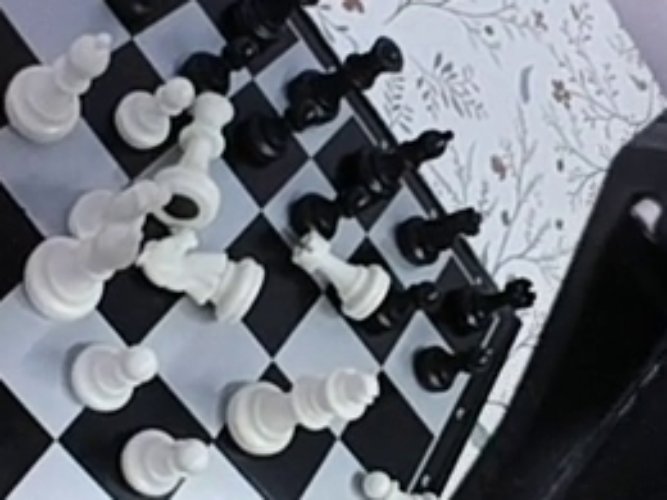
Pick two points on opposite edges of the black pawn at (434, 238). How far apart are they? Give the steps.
Physical size ~ 2.7 cm
Edges: (398, 246), (476, 231)
Size in pixels = sqrt((476 - 398)**2 + (246 - 231)**2) = 79 px
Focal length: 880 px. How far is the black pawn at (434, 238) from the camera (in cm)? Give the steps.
Distance from the camera = focal length * physical size / size in pixels = 880 * 2.7 / 79 = 30.1 cm
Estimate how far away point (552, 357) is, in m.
0.113
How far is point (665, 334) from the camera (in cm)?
11.7
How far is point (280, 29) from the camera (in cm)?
27.1
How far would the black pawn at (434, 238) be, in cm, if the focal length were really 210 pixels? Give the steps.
Distance from the camera = focal length * physical size / size in pixels = 210 * 2.7 / 79 = 7.2 cm
